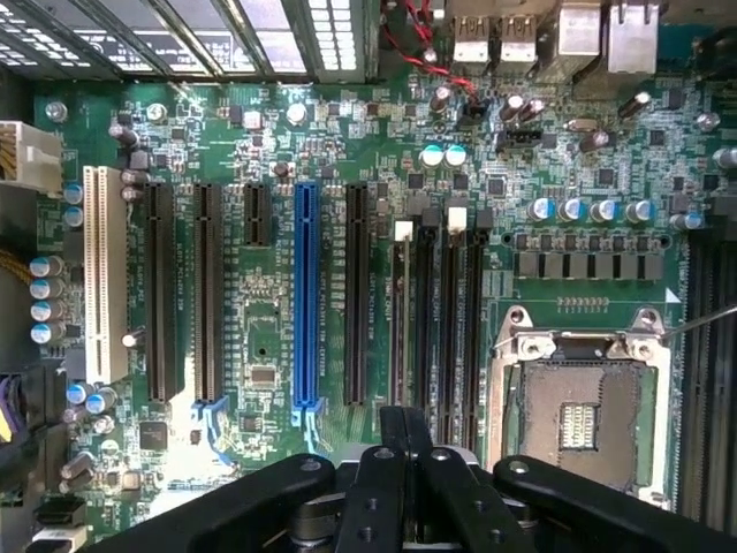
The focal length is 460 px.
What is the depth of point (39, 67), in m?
0.175
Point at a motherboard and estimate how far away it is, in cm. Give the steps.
Location: (313, 256)
Edges: (65, 311), (685, 293)
Apparent size = √((685 - 65)² + (311 - 293)²) = 620 px
Physical size ≈ 26.3 cm
Distance from the camera = focal length × physical size / apparent size = 460 × 26.3 / 620 = 19.5 cm
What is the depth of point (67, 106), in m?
0.187
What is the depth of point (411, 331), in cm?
19.0
